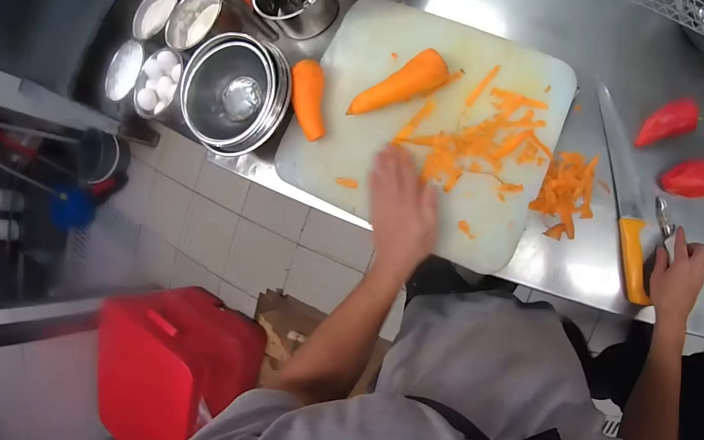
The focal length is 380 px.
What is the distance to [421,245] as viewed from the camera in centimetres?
48.9

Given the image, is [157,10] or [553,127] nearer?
[553,127]

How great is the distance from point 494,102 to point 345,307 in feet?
1.150

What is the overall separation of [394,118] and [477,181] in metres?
0.153

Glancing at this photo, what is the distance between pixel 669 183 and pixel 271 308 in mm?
1479

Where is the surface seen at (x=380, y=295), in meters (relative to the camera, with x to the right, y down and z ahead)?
(0.034, 0.097, 0.475)

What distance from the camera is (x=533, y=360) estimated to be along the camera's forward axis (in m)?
0.315

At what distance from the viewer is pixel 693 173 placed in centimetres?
38.0

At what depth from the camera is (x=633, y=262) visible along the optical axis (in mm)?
433

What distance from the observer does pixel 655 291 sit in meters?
0.384

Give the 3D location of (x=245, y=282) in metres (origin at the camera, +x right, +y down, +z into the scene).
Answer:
(-0.476, 0.282, 1.609)

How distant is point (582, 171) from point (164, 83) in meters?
0.821

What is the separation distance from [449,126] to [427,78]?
76mm

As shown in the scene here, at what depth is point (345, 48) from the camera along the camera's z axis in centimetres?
55.8

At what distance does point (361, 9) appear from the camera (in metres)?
0.557

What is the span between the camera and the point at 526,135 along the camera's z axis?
0.478m

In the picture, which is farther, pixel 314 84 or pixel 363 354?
pixel 314 84

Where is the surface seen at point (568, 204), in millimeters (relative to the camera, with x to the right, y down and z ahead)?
(312, -16, 480)

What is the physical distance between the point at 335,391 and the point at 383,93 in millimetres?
401

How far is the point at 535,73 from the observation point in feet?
1.582
